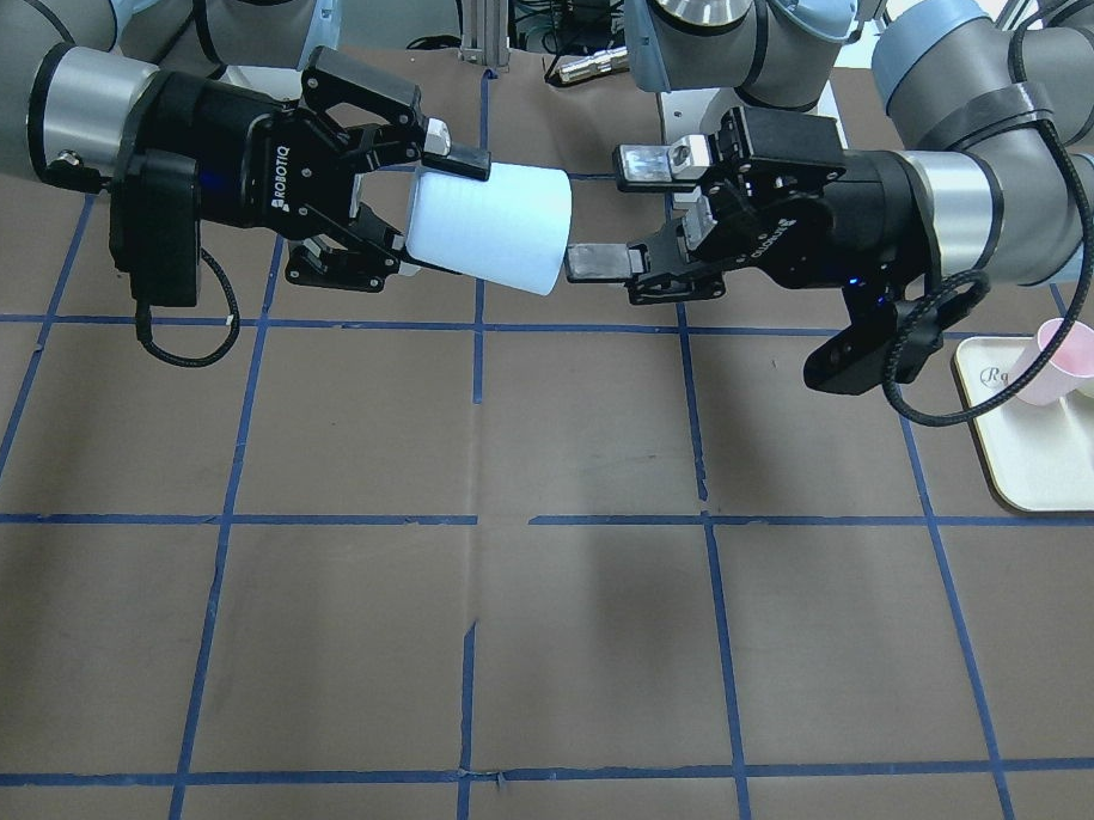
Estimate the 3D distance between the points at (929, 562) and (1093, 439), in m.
0.254
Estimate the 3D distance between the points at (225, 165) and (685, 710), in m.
0.607
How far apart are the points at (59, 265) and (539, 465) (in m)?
0.623
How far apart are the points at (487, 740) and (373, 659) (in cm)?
12.9
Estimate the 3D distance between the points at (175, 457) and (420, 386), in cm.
26.5
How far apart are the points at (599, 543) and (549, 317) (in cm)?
28.4
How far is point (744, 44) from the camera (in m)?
0.938
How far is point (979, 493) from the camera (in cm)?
89.4
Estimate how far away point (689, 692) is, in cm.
77.6
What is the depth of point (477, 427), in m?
0.906
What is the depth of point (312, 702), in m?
0.760
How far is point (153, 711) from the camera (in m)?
0.747
